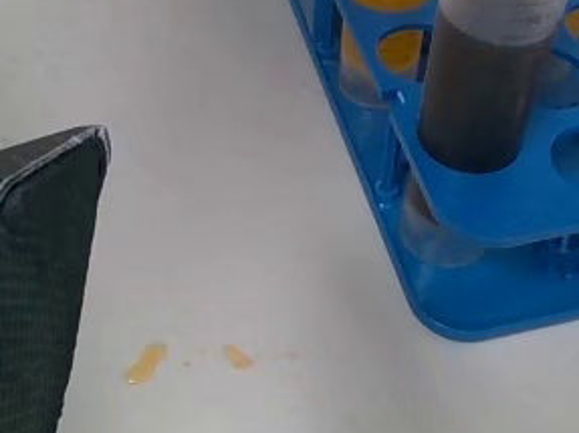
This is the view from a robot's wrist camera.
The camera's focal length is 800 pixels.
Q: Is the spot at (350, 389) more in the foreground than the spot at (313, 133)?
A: yep
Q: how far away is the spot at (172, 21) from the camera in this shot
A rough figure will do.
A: 307 millimeters
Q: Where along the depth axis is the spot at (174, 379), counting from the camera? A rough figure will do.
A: 211 millimeters
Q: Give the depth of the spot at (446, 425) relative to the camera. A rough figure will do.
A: 205 millimeters
